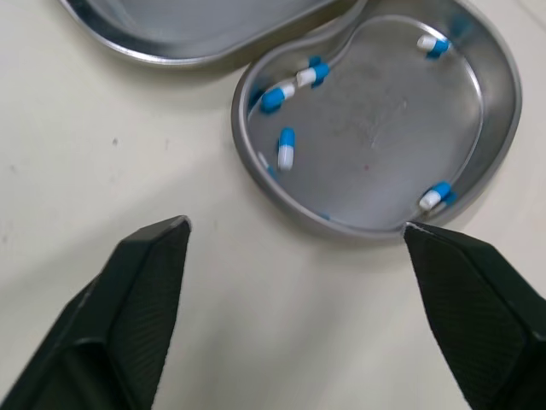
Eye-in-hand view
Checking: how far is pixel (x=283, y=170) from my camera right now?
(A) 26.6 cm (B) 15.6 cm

B

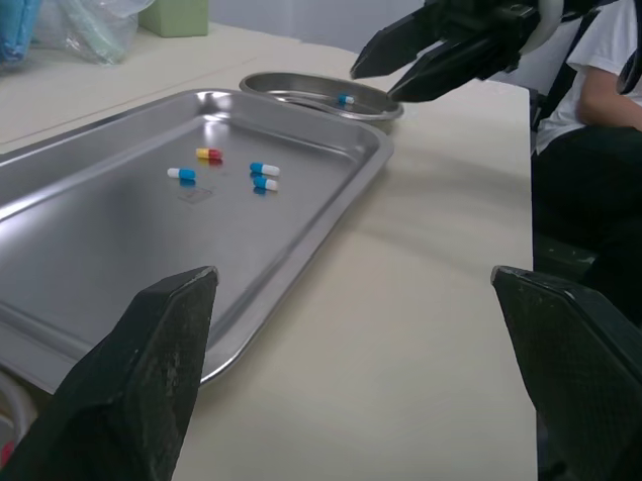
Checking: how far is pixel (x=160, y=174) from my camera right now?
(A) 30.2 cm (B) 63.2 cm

A

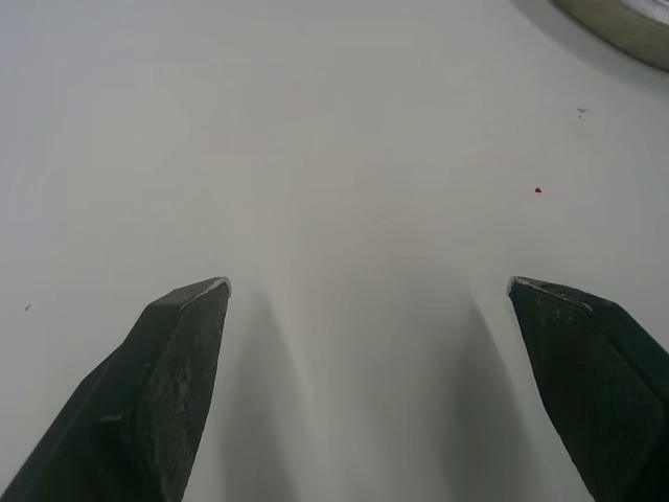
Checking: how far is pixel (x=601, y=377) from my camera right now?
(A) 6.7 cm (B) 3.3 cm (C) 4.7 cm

A

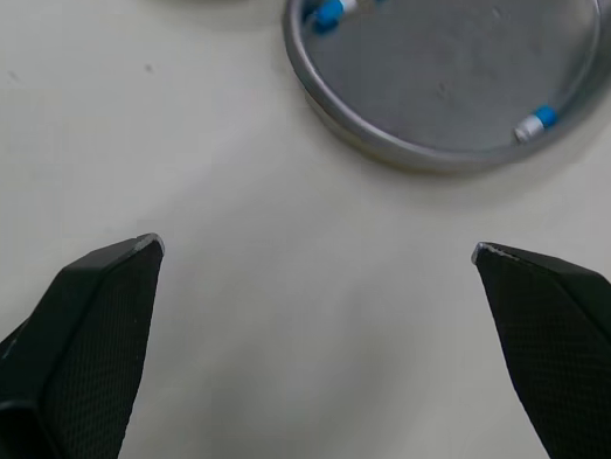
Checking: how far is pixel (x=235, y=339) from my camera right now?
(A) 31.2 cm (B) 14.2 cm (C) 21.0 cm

B

